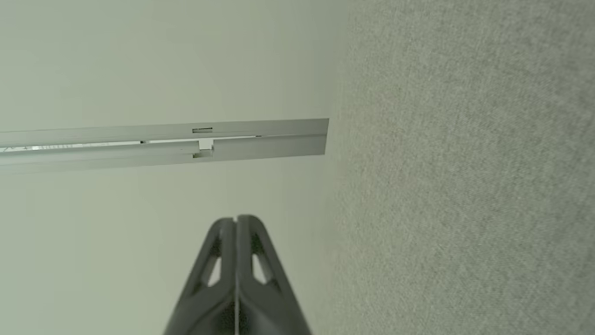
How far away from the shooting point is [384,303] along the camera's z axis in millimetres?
295

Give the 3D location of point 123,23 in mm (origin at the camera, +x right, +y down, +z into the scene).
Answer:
(-259, -216, 623)

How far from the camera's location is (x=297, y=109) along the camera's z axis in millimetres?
753

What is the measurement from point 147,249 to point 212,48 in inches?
16.70

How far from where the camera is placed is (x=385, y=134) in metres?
0.289

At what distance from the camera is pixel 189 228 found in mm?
830

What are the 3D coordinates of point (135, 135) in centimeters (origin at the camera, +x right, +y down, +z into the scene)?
(-27.7, -5.6, 71.2)

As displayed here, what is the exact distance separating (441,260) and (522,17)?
0.116 m

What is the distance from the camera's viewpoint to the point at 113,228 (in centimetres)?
79.4

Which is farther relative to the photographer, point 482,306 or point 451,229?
point 451,229

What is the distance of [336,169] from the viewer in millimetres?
397

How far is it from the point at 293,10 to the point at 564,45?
554mm

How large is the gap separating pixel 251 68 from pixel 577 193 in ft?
1.942

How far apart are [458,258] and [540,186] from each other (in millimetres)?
61

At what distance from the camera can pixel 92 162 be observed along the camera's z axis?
71.7cm

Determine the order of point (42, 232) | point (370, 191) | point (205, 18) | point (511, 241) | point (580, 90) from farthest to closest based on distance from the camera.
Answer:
point (42, 232), point (205, 18), point (370, 191), point (511, 241), point (580, 90)

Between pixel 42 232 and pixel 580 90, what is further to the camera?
pixel 42 232

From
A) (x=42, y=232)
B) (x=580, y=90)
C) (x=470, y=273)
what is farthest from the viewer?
(x=42, y=232)

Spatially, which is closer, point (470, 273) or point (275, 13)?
point (470, 273)

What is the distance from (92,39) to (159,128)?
0.175 metres

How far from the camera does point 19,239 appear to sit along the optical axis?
2.496 feet

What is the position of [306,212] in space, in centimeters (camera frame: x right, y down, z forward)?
(1.7, 9.0, 86.0)

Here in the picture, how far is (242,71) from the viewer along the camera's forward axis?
69.9cm
